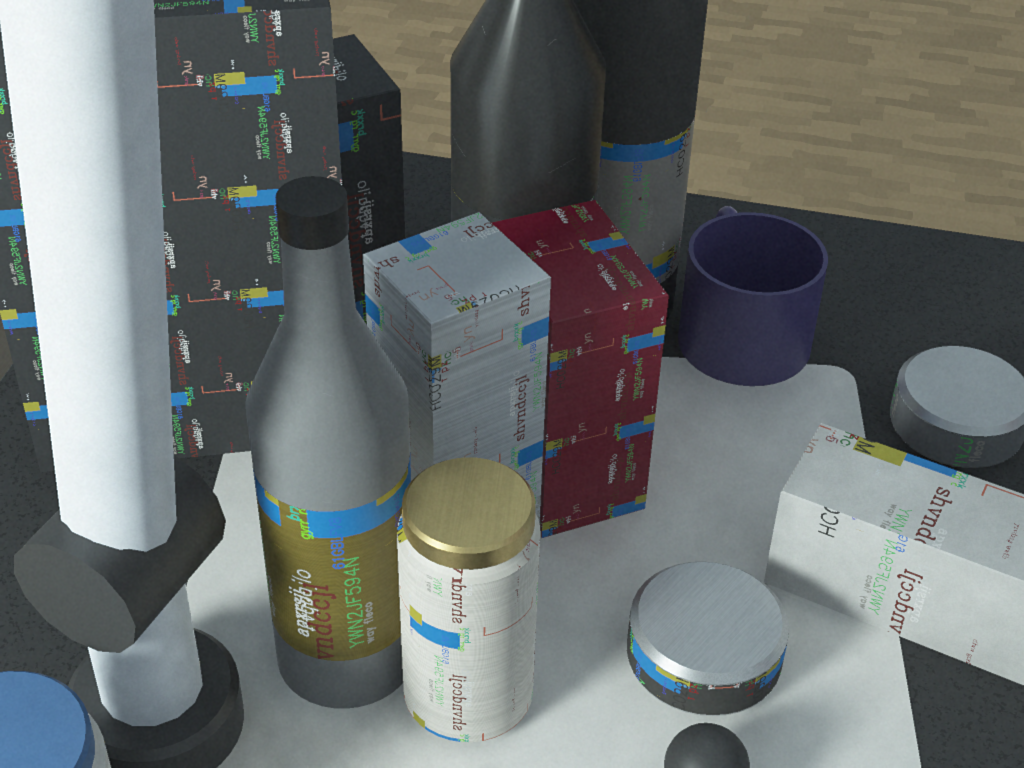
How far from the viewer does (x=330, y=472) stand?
2.325 feet

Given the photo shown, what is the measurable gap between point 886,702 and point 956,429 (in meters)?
0.20

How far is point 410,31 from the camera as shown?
3225 mm

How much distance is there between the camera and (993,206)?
278.9cm

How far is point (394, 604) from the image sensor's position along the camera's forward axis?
790 mm

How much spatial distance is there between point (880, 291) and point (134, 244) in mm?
666

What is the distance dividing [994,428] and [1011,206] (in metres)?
1.97

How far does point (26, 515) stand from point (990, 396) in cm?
59.3

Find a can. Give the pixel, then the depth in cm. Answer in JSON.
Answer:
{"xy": [707, 638], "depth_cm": 82.0}

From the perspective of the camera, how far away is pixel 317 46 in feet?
2.60

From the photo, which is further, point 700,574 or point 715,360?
point 715,360

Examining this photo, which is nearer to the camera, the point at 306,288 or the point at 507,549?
the point at 306,288

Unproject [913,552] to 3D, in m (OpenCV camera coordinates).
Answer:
(0.213, 0.089, 0.826)

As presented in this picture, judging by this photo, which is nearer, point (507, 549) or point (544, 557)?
point (507, 549)

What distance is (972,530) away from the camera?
0.83 metres

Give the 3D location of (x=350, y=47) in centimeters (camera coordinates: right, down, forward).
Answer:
(-9.8, -20.4, 94.3)

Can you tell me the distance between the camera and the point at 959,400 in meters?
0.97

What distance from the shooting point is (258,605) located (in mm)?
876

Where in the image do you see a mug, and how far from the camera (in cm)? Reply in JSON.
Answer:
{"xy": [746, 320], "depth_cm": 99.0}
